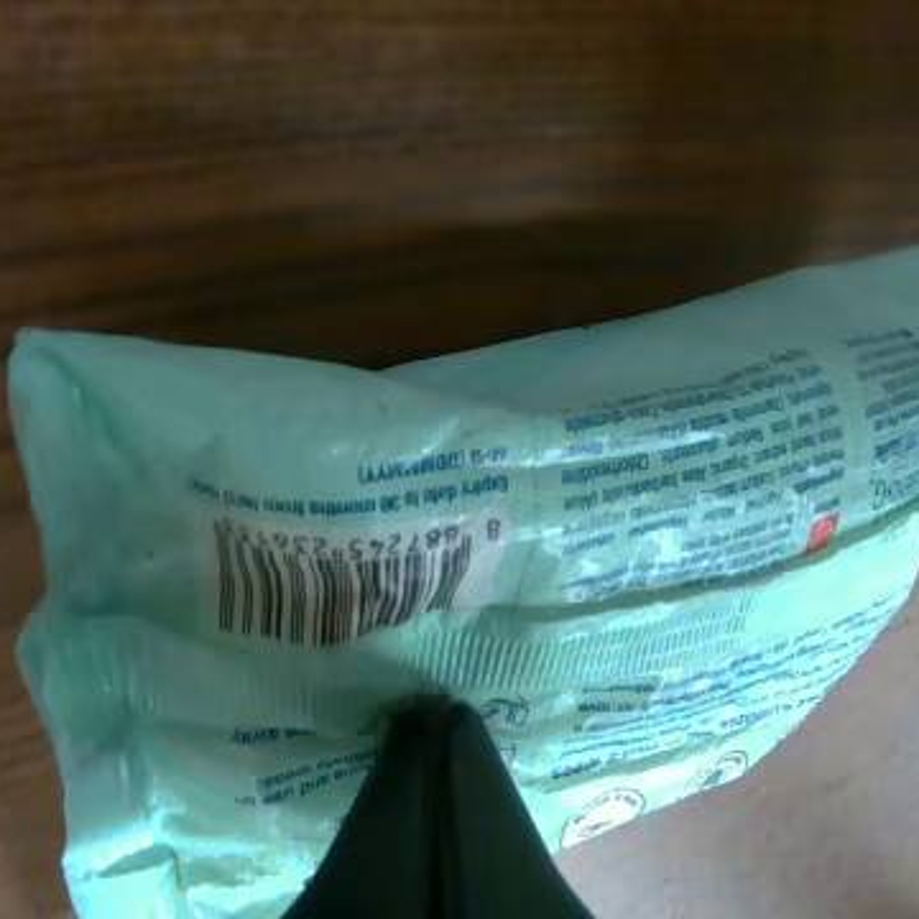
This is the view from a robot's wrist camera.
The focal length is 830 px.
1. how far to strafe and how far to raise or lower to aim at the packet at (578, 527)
It needs 16 mm right and 26 mm up.
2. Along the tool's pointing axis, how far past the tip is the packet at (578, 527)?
Roughly 7 mm.
